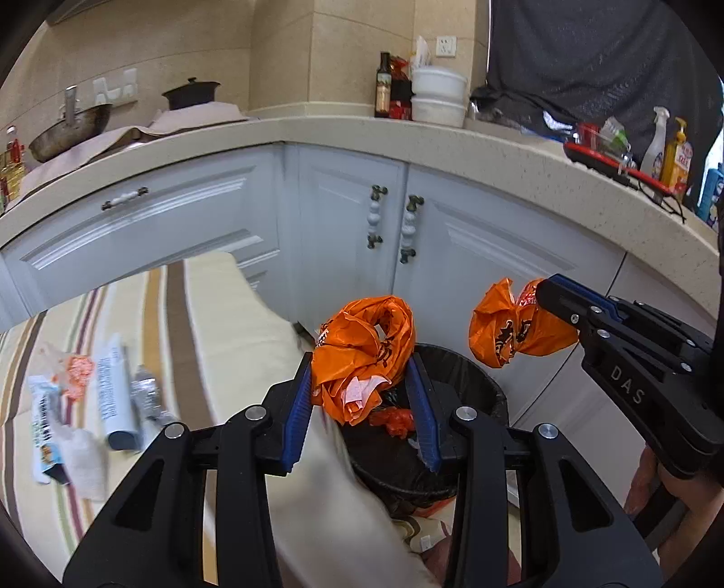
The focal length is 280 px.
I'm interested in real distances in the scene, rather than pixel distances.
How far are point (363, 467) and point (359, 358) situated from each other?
0.292m

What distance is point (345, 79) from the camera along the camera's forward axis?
2.272 ft

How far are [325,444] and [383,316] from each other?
0.109 metres

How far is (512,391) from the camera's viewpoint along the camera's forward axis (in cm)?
40.6

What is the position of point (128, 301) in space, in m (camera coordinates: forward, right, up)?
(0.265, -0.301, -0.012)

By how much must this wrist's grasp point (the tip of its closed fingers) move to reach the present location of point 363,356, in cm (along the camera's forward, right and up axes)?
(-2.3, 0.0, 1.0)

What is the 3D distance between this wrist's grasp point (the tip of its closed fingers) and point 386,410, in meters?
0.388

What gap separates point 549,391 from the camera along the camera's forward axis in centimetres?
35.0

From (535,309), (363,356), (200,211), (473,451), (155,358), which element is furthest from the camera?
(200,211)

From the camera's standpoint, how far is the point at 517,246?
1.066 ft

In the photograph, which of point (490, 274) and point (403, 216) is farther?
point (403, 216)

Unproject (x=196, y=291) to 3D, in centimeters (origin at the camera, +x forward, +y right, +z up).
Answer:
(29.3, -20.0, 0.1)

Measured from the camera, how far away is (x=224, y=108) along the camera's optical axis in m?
0.597

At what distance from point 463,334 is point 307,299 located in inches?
21.26

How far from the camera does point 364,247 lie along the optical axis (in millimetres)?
556

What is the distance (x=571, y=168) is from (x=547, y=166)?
0.092ft

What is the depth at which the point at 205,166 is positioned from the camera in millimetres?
521

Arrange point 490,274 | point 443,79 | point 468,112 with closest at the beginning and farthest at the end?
point 490,274
point 443,79
point 468,112

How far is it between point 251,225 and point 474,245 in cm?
56.9

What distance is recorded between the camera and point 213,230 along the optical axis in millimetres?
619

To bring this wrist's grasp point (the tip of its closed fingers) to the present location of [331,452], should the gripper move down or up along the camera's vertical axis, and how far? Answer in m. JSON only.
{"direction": "down", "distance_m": 0.072}

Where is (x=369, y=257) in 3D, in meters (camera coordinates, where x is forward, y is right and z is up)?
(0.558, 0.012, 0.070)

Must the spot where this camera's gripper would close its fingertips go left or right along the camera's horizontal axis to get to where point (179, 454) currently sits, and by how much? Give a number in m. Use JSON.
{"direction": "left", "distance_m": 0.049}

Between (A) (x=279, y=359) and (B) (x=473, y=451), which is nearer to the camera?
(B) (x=473, y=451)

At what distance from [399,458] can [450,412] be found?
0.384 meters

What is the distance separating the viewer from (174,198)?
0.506 metres

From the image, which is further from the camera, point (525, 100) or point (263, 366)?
point (525, 100)
